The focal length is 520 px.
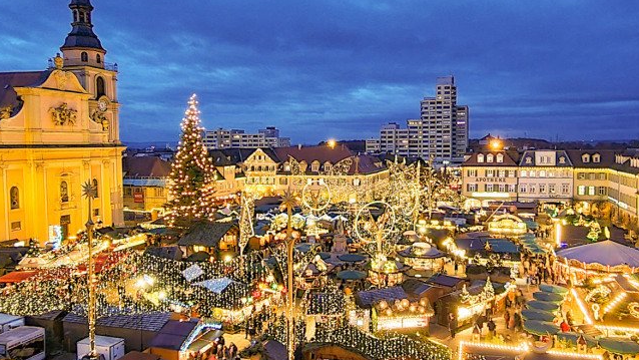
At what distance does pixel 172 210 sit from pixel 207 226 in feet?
19.8

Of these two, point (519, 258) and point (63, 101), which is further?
point (63, 101)

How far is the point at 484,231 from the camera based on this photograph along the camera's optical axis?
4699 centimetres

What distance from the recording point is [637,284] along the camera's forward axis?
24.5m

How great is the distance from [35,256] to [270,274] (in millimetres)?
15709

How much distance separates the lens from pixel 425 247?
33190mm

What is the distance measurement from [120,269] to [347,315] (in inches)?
624

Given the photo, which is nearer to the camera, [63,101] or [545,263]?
[545,263]

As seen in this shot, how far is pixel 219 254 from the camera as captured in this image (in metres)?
35.8

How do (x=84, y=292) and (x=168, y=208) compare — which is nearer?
(x=84, y=292)

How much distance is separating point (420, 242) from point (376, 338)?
1708 cm

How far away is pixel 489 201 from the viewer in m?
66.3

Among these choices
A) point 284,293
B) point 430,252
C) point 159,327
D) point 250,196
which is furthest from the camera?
point 250,196

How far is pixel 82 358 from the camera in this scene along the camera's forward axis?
18.0 m

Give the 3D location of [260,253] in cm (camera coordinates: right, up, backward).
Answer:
(-378, -487, -3454)

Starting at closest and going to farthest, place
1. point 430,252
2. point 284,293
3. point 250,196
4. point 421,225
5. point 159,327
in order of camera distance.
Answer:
point 159,327
point 284,293
point 430,252
point 421,225
point 250,196

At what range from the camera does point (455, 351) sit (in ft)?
65.6

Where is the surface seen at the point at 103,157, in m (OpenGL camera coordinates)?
(-18.82, 1.87, -46.81)

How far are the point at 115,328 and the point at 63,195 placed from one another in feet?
88.7

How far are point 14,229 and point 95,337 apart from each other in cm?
2481

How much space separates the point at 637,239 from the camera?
40818mm

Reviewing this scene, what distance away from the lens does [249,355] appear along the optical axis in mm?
18406

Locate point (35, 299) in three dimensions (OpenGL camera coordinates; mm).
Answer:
(-13005, -5525, -24673)
